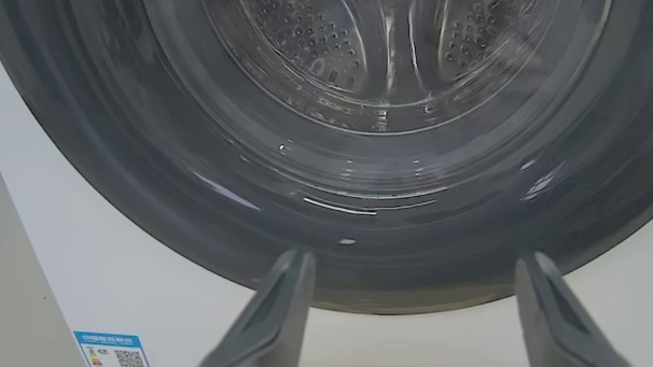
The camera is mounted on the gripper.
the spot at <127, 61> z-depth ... 36.4cm
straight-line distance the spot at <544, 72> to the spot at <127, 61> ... 27.7cm
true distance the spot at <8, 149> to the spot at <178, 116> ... 14.0cm
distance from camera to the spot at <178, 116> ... 38.5cm
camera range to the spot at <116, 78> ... 36.4cm
